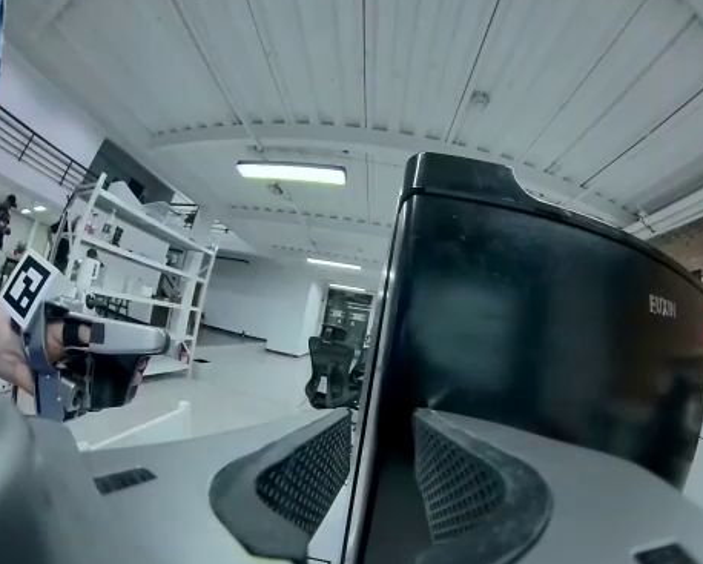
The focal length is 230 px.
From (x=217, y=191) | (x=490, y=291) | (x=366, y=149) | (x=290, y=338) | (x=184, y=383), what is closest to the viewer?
(x=490, y=291)

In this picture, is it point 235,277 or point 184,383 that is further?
point 235,277

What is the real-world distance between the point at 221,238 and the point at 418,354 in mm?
5991

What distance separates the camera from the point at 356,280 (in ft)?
16.165

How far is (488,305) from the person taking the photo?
4.05 inches

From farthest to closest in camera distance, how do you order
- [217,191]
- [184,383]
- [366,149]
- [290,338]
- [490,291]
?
[290,338]
[217,191]
[184,383]
[366,149]
[490,291]

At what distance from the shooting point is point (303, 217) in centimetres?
390.3

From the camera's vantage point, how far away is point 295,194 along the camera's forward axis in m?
3.322

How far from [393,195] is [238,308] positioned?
4.262 m

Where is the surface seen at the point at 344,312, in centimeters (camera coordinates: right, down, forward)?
(-15.2, 65.1, 492.2)

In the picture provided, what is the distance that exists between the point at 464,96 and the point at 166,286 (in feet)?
14.526

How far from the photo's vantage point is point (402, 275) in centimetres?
11.7

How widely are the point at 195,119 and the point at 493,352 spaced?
3154 millimetres

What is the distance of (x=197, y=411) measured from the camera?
2.365 m

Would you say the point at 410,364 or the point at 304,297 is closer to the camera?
the point at 410,364

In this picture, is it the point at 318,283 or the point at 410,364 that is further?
the point at 318,283

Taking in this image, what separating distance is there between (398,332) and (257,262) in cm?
560.7

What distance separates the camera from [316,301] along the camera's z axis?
517.3cm

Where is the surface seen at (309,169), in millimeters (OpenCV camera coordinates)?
(-417, -1069, 2135)

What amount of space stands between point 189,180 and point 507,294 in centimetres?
426.8

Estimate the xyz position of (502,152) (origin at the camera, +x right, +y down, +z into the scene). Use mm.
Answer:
(1333, -1207, 1714)

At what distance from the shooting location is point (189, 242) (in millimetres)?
2975

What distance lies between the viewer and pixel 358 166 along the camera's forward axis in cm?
247.5
